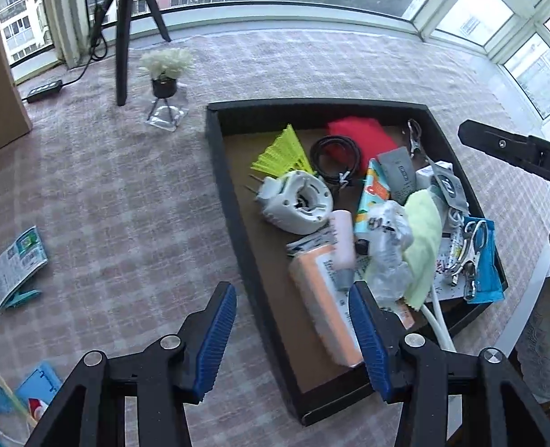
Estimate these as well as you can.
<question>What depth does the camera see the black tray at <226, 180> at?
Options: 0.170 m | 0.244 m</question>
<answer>0.244 m</answer>
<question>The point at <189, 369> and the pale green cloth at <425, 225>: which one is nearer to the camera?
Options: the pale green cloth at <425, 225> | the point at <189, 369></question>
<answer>the point at <189, 369></answer>
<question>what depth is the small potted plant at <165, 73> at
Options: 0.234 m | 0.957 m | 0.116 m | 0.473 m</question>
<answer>0.234 m</answer>
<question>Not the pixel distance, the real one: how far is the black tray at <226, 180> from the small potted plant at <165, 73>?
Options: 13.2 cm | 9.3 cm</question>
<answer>13.2 cm</answer>
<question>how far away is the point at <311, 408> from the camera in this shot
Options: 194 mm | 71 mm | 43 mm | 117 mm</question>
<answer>194 mm</answer>
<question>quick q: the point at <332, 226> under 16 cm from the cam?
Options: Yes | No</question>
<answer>No</answer>
